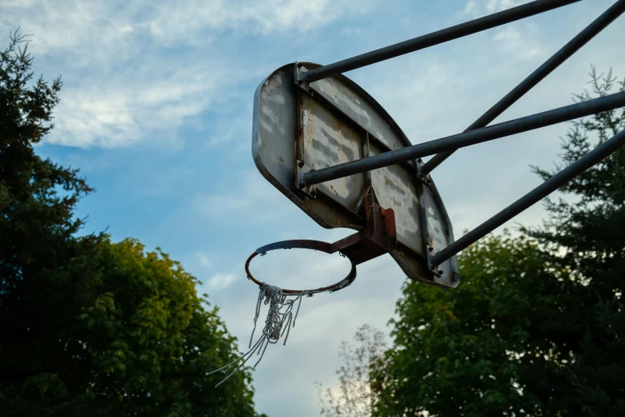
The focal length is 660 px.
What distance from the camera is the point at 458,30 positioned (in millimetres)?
3777

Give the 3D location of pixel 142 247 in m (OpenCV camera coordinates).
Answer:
(-4.75, 1.08, 18.39)

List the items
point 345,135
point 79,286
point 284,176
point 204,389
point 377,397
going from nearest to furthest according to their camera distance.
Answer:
point 284,176
point 345,135
point 79,286
point 204,389
point 377,397

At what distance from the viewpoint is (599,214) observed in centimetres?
1572

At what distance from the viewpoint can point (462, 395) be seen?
15750 millimetres

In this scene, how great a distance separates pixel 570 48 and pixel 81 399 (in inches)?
442

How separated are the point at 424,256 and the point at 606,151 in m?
1.63

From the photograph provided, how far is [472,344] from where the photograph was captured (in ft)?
53.7

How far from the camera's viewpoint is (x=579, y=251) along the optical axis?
16.2m

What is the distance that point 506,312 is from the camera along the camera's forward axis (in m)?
16.5

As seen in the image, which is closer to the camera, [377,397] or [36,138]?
[36,138]

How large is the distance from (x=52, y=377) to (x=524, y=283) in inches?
447

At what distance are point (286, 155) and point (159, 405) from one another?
1288 cm

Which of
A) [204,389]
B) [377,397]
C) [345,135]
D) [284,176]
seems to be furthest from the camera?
[377,397]

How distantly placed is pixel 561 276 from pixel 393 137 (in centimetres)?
1345

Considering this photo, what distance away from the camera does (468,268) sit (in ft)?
61.6

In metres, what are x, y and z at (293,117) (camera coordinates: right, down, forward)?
(-0.11, -0.54, 3.95)

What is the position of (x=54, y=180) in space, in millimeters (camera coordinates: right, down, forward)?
(-5740, -631, 14656)

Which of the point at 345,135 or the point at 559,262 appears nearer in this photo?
the point at 345,135

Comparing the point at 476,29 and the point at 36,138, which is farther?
the point at 36,138

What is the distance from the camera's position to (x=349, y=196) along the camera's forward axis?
13.3 feet

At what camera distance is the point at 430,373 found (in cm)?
1728

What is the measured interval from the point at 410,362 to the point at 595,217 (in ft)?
19.6
